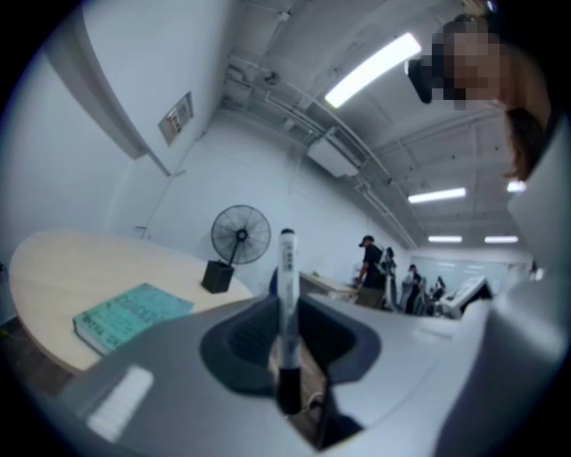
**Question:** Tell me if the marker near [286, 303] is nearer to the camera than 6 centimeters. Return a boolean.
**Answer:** False

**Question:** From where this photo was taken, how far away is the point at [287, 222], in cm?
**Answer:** Roughly 233.1 centimeters.

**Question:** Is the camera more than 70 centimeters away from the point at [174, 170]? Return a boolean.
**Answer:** True

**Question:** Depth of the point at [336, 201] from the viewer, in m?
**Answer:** Roughly 2.892 meters.

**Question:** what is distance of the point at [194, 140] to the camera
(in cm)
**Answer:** Roughly 160.9 centimeters.

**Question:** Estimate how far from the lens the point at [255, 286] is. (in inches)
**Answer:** Roughly 80.6 inches.

